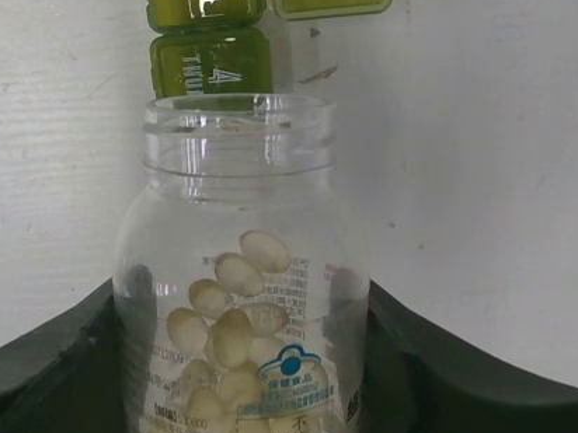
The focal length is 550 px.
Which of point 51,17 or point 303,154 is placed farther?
point 51,17

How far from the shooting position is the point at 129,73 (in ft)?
0.685

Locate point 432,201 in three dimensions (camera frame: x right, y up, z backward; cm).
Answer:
(6.0, 0.7, -23.5)

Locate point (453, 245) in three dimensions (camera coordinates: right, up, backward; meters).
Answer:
(0.071, -0.013, -0.243)

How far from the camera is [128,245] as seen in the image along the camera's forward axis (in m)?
0.101

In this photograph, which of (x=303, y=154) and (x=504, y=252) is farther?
(x=504, y=252)

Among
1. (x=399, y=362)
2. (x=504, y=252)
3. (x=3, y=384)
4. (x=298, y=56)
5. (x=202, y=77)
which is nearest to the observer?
(x=3, y=384)

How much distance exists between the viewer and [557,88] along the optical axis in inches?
8.82

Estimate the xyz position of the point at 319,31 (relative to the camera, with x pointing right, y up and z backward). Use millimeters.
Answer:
(11, 71, -210)

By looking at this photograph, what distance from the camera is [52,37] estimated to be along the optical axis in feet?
0.664

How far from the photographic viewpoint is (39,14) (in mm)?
199

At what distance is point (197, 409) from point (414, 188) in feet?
0.529

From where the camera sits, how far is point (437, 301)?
0.251 metres

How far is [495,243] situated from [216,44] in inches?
5.77

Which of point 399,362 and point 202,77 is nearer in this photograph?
point 399,362

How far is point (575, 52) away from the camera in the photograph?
0.220 meters

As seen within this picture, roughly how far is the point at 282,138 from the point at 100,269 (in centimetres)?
16.8

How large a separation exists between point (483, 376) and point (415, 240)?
0.547 feet

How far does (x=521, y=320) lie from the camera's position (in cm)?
25.7

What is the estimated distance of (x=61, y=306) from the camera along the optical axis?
0.780ft

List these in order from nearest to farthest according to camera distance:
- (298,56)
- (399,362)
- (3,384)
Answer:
(3,384) < (399,362) < (298,56)

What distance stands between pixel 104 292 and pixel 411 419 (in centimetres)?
6.8

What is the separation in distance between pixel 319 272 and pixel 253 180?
0.065 ft
